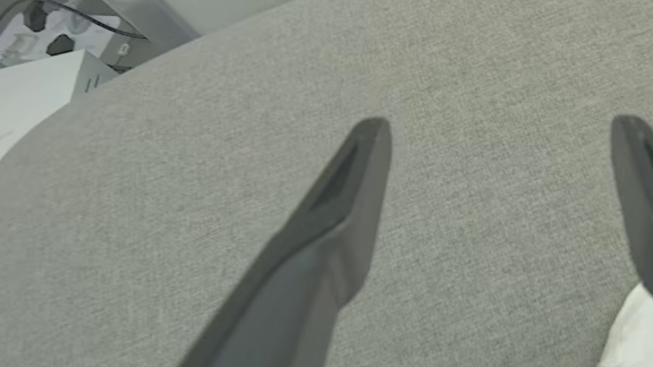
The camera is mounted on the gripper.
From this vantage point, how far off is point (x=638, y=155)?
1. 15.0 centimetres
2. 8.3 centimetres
2
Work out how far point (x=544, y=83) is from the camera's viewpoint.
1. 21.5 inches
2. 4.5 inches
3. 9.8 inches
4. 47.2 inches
3
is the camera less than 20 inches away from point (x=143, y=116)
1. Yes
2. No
1
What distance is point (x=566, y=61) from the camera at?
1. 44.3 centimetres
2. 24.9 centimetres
2
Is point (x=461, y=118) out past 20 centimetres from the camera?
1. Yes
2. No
1
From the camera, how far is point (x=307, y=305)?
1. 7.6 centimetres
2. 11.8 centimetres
1
